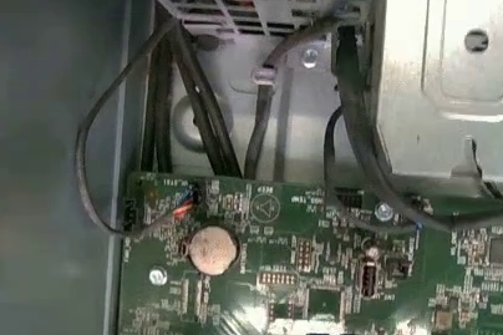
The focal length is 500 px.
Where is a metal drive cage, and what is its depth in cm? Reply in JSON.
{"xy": [470, 23], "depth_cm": 12.7}
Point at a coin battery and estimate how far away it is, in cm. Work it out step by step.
Pixel: (212, 250)
Endpoints: (194, 267), (230, 231)
Size in the image = √((230 − 194)² + (267 − 231)²) = 51 px
Real size ≈ 2.1 cm
Depth = focal length × real size ÷ size in the image = 500 × 2.1 ÷ 51 = 20.6 cm
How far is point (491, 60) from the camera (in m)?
0.13
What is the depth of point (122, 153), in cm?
20.7
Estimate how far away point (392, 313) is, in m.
0.21
